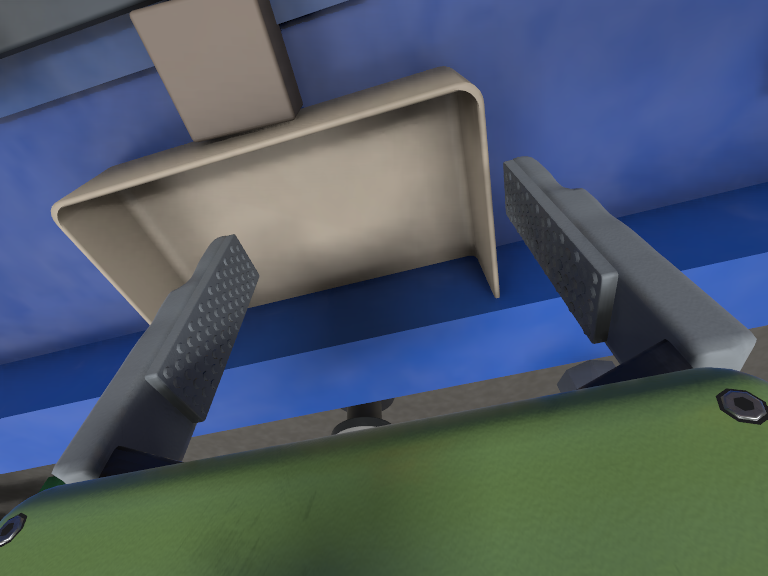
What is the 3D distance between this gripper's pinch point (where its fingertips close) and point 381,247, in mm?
96

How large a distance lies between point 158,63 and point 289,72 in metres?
0.05

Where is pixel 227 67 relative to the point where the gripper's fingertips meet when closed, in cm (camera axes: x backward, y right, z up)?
(-0.7, -6.0, 6.6)

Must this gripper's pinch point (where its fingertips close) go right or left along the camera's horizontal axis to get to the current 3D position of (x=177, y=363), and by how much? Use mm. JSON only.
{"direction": "left", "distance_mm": 49}

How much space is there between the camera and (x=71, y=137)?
0.19 m

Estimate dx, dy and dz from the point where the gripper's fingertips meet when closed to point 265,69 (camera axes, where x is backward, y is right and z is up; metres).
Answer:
(-0.008, -0.044, 0.066)

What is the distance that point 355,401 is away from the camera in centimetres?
24.8

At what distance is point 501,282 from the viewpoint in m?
0.22

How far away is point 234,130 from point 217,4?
0.05 meters

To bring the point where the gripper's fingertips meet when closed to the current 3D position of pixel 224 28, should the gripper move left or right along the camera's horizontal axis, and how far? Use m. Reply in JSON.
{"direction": "left", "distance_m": 0.057}

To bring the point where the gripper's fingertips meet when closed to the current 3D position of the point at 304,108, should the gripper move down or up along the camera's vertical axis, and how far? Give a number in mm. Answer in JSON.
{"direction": "up", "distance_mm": 65}

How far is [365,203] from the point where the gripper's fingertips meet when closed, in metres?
0.08

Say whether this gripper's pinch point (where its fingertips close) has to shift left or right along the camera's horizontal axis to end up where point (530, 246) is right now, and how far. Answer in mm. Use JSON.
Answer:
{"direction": "right", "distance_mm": 53}

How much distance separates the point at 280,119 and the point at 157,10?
5.6 cm

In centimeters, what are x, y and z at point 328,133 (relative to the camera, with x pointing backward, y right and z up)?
(-19.5, -3.0, 8.2)

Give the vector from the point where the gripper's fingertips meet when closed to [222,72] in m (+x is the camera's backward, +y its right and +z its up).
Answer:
(-0.008, -0.062, 0.065)

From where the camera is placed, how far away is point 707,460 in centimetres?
3.6

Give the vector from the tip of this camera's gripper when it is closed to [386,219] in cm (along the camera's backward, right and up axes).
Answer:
(-8.4, 0.7, 1.8)

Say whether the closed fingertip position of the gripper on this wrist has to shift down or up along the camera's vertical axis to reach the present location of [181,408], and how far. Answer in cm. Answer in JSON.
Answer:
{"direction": "down", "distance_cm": 5.8}

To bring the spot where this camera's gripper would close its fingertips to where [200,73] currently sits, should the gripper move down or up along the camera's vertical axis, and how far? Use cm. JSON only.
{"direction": "up", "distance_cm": 6.4}
